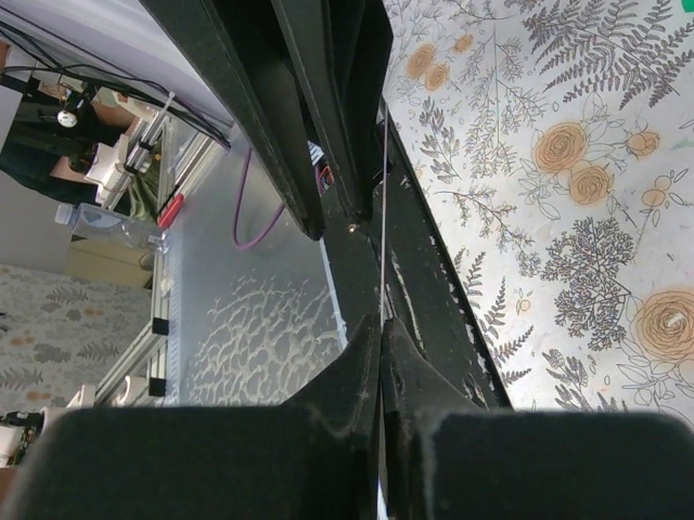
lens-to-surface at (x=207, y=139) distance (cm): 93.9
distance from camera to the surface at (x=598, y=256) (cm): 28.0
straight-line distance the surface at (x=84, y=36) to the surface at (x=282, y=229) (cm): 39.8
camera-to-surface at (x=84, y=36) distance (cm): 67.5
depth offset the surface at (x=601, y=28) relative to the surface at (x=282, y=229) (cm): -26.6
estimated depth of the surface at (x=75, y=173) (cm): 142.8
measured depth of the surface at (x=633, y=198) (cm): 27.3
